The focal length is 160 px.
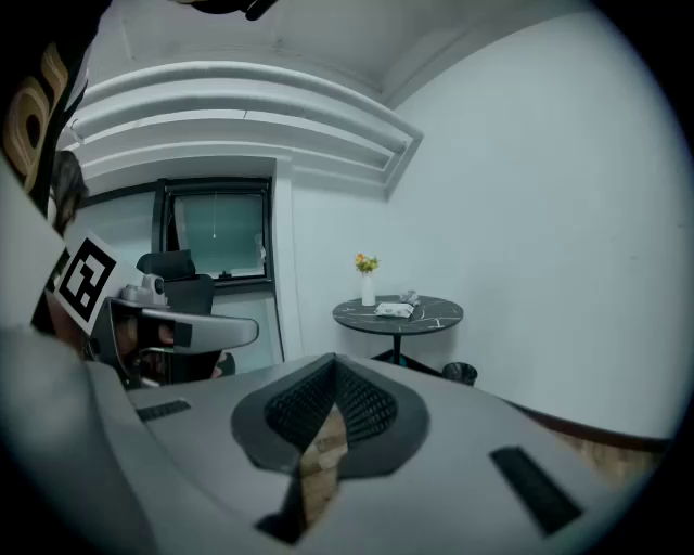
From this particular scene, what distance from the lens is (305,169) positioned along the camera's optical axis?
1.114 metres

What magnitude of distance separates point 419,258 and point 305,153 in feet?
4.101

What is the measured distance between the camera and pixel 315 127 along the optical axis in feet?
3.239

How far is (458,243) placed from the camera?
3.094 ft

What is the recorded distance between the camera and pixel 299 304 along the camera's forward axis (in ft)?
3.666

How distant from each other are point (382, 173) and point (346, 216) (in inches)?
27.30

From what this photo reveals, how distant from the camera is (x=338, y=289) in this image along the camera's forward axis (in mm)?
1261

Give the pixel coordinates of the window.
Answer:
(216, 234)

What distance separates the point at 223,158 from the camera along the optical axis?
83.5 centimetres

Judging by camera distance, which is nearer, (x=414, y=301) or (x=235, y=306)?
(x=414, y=301)

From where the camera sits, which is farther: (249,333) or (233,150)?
(233,150)

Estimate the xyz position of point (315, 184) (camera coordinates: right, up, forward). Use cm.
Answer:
(-19.6, 70.7, 115.7)

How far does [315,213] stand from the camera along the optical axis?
1161mm

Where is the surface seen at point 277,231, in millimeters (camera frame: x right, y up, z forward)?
(-407, 289, 993)

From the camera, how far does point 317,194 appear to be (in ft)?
3.830

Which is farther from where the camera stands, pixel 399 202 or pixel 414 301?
pixel 399 202

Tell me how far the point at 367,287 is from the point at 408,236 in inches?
24.70

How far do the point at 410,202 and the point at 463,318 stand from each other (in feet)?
3.265
